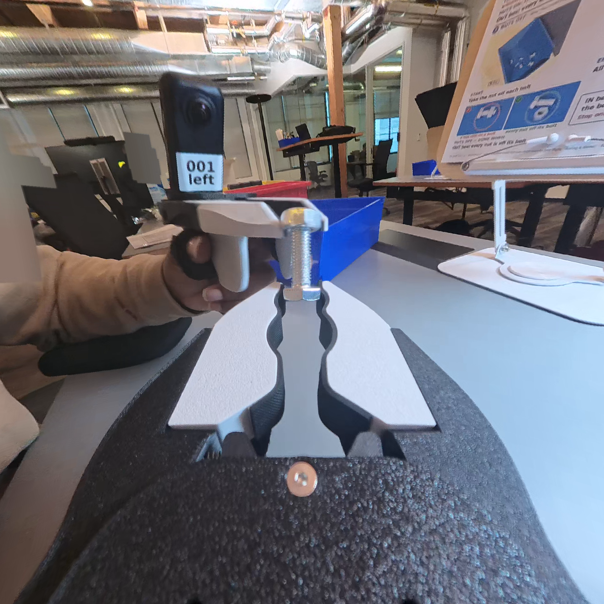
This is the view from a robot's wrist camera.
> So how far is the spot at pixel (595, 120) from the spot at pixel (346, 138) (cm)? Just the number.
332.5
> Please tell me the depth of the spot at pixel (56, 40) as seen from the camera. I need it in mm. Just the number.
3496
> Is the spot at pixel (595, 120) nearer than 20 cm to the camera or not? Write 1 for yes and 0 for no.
0
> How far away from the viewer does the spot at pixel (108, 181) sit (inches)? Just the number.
96.1
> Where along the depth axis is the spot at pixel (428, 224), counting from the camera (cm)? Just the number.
339.1
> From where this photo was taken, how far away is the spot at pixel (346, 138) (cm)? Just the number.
305.4
